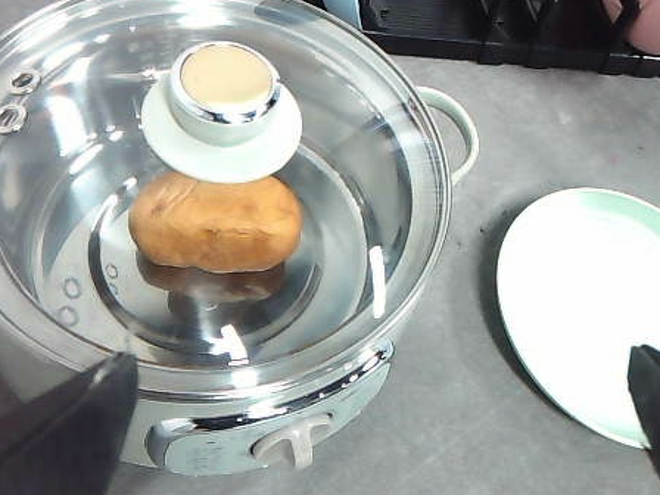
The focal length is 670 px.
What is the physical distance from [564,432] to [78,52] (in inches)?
14.86

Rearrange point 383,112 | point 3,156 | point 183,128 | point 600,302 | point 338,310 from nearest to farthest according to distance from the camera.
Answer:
point 183,128 < point 3,156 < point 383,112 < point 338,310 < point 600,302

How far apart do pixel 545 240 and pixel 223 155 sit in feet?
1.02

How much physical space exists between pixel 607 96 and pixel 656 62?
6.2 cm

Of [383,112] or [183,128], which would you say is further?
[383,112]

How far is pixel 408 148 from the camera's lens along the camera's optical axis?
1.233ft

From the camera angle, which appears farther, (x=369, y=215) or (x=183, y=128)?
(x=369, y=215)

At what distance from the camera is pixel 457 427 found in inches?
17.16

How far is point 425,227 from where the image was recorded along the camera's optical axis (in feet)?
1.14

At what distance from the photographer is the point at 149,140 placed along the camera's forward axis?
304 mm

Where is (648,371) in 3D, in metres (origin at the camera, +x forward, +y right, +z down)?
(0.109, 0.053, 0.021)

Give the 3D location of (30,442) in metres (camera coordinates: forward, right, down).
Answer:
(0.091, -0.038, 0.024)

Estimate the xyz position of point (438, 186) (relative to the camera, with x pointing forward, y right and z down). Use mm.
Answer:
(359, 59, -33)

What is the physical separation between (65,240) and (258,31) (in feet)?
0.55

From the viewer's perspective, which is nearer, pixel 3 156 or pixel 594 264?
pixel 3 156

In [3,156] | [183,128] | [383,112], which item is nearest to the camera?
[183,128]

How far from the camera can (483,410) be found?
1.457ft

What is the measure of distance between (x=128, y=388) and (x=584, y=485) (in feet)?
1.29

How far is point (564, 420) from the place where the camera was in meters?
0.45

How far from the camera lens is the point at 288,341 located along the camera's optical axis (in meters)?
0.41

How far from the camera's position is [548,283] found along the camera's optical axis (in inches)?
19.61

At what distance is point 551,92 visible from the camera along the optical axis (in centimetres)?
60.4

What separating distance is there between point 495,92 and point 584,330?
9.18 inches
